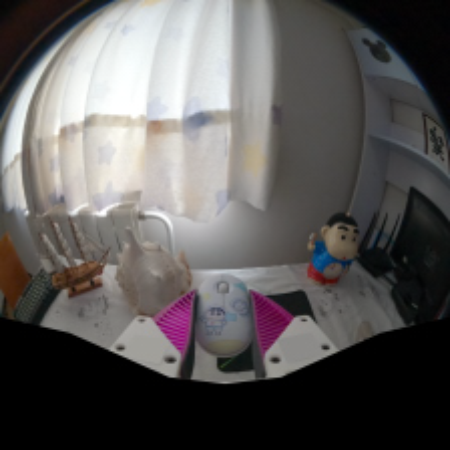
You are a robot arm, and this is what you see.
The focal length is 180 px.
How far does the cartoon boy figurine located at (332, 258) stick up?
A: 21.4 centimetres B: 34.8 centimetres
A: 21.4 centimetres
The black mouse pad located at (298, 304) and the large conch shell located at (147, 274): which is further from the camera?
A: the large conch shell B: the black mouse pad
B: the black mouse pad
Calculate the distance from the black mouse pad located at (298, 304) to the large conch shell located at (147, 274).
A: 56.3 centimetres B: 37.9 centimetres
B: 37.9 centimetres
